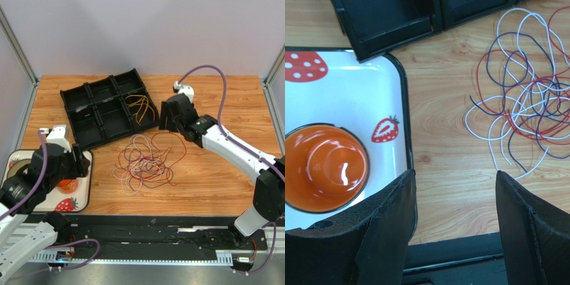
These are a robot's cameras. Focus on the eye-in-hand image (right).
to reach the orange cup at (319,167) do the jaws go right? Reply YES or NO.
NO

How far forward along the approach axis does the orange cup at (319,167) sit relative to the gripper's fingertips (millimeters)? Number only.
95

